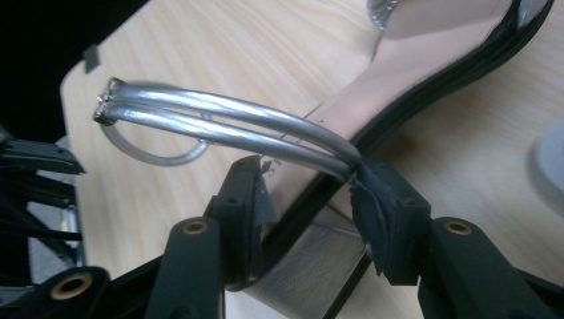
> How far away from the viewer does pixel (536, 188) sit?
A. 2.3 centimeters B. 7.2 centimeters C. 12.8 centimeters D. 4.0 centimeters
C
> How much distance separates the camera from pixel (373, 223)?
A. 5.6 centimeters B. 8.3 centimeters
B
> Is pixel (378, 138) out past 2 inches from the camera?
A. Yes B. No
A
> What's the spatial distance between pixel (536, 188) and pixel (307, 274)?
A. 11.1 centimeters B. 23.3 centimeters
A
